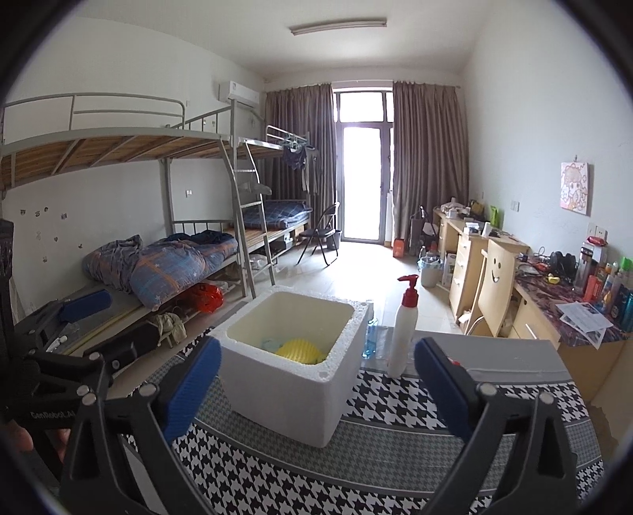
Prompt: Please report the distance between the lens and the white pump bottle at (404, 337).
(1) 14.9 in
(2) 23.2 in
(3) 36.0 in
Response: (1) 14.9 in

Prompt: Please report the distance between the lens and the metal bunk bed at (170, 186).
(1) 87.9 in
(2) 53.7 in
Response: (1) 87.9 in

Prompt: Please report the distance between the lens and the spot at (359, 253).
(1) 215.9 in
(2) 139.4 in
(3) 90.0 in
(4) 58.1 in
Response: (2) 139.4 in

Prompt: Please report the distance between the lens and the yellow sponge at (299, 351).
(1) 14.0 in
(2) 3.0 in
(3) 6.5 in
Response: (1) 14.0 in

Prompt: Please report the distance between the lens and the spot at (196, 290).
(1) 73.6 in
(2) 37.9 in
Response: (1) 73.6 in

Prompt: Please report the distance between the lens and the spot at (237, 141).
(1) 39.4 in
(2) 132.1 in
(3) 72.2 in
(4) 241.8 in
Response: (3) 72.2 in

